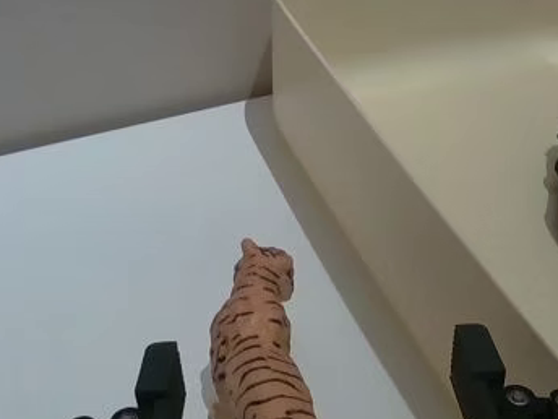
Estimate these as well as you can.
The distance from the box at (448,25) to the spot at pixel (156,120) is 166 millimetres.
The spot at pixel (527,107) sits 355 millimetres from the camera.
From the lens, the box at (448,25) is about 350 millimetres away.
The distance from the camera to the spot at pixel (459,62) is 366 millimetres.
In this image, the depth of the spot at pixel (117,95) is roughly 310 millimetres.
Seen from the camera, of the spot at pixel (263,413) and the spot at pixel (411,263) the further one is the spot at pixel (411,263).
